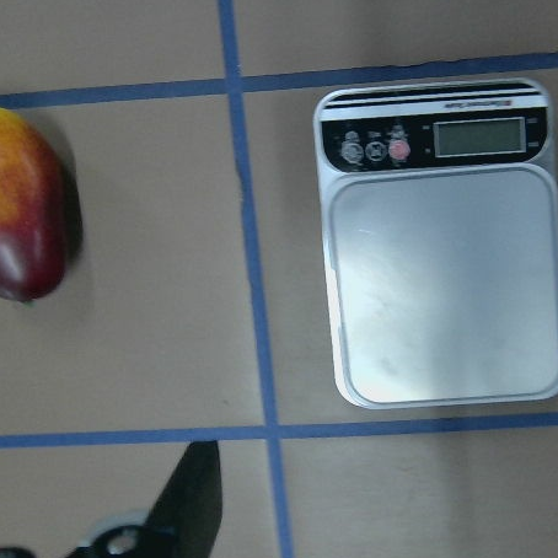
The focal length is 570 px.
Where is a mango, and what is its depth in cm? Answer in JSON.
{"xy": [10, 234], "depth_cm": 33.9}
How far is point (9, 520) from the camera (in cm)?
41.6
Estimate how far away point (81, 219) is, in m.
0.386
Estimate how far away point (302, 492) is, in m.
0.409
